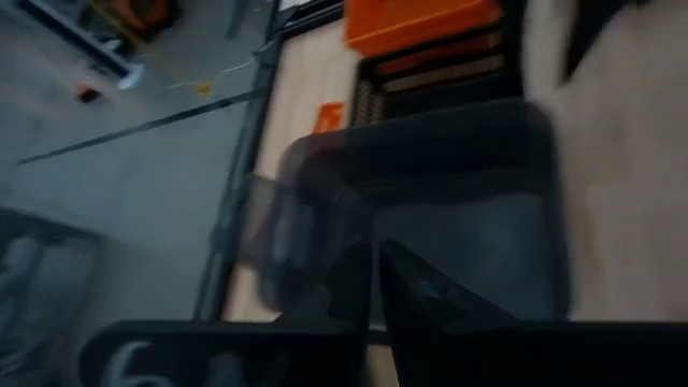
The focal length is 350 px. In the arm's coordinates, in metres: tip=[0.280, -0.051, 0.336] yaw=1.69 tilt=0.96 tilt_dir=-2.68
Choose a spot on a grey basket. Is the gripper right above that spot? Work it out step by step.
Grey basket: at (431, 204)
Going straight down, the gripper lands at: (494, 358)
Error right in the image ≈ -0.018 m
Error up in the image ≈ 0.123 m
Image right, in the arm's axes = (cos(yaw), sin(yaw)) = (cos(1.69), sin(1.69)) = (-0.119, 0.993)
Image up, in the arm's axes = (-sin(yaw), cos(yaw)) = (-0.993, -0.119)
Move = error right × image right + error up × image up = -0.018 × (-0.119, 0.993) + 0.123 × (-0.993, -0.119) = (-0.120, -0.033) m
New position = tip + move = (0.280, -0.051) + (-0.120, -0.033) = (0.160, -0.084) m
Distance to move = √((-0.120)² + (-0.033)²) = 0.124 m
Lined up (within 0.02 m)? 0.124 ≥ 0.02, so no
